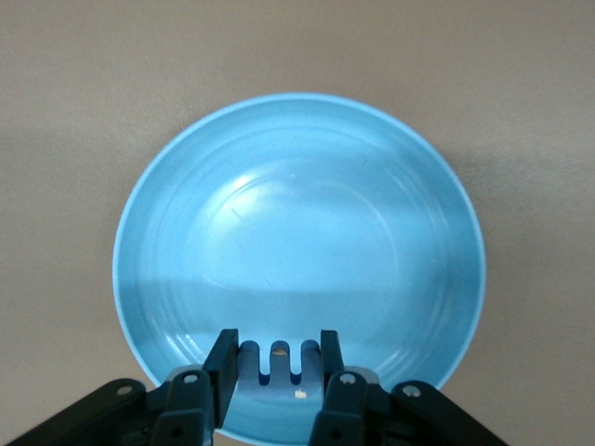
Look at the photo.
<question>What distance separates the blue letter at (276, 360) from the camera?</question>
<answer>15.1 cm</answer>
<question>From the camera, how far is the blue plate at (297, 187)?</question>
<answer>20.4 cm</answer>
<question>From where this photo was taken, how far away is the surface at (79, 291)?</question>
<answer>21.9 cm</answer>
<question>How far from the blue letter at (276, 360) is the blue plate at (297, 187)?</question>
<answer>9.5 cm</answer>
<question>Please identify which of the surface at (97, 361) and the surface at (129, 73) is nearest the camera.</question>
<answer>the surface at (129, 73)</answer>
